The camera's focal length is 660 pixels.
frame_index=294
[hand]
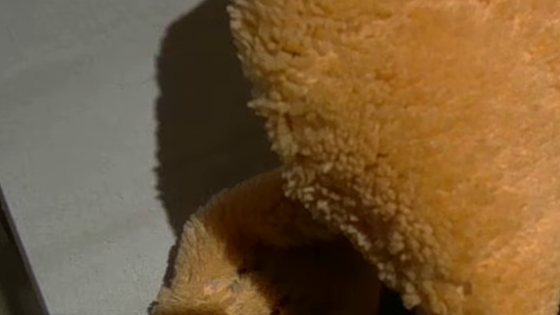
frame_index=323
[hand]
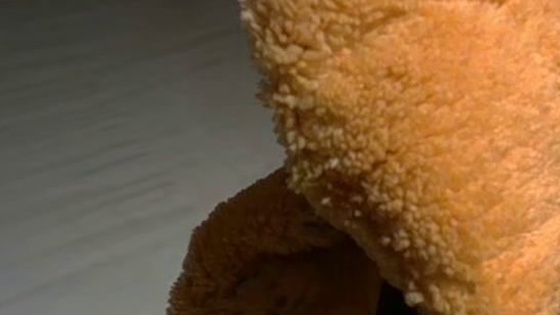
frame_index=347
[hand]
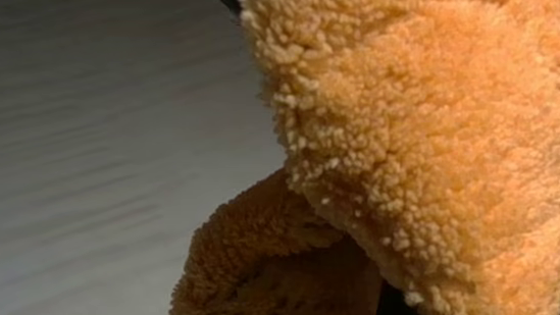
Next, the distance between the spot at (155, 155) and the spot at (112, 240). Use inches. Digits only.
2.1
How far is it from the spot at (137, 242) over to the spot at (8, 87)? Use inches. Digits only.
4.5
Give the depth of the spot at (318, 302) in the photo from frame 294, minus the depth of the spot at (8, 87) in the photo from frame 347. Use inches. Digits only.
-9.4
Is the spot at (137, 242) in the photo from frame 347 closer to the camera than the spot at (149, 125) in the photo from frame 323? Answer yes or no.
yes
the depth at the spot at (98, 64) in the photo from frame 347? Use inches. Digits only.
14.4
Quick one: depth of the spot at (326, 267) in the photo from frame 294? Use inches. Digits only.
4.3
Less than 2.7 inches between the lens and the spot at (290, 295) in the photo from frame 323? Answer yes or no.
no
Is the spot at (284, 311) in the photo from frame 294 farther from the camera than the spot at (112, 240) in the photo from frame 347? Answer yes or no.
no
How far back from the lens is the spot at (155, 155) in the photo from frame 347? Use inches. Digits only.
12.6
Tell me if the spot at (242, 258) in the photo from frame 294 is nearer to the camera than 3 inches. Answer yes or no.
no
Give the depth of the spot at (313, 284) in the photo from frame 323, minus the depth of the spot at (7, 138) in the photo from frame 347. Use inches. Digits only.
-8.2
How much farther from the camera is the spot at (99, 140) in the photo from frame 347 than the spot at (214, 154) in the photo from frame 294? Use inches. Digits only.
6.8
